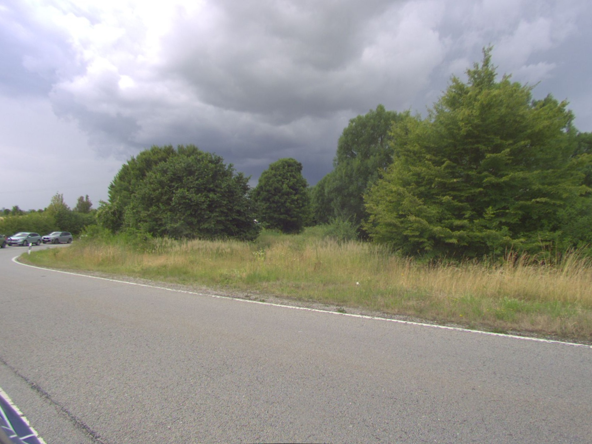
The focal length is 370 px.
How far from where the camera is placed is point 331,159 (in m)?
25.9

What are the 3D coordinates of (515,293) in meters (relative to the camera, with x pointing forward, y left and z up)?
(7.15, -4.21, -1.34)

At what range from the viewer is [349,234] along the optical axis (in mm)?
19307

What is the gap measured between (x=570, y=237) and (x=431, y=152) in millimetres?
4615

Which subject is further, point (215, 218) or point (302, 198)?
point (302, 198)

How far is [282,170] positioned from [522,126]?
127 ft

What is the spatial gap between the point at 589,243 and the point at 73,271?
17542 mm

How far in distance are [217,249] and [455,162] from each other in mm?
11408

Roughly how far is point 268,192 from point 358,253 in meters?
35.7

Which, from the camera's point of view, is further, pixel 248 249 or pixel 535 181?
pixel 248 249

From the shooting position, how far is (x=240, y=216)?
26.7m

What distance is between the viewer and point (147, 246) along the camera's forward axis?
20341 mm

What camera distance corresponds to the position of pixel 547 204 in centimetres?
1132

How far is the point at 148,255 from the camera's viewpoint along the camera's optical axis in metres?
18.1

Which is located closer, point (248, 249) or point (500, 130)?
point (500, 130)

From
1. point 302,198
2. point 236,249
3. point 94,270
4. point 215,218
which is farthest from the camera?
point 302,198

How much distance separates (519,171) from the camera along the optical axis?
1108 cm

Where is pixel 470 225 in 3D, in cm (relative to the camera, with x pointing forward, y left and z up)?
(1136, -532, -11)

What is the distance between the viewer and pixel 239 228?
25740mm

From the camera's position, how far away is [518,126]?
1122 cm

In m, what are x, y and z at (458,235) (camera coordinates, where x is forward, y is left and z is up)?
(10.93, -4.76, -0.39)

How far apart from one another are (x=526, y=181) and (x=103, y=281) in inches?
521

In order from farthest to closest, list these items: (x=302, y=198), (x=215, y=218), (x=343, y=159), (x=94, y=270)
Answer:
1. (x=302, y=198)
2. (x=343, y=159)
3. (x=215, y=218)
4. (x=94, y=270)
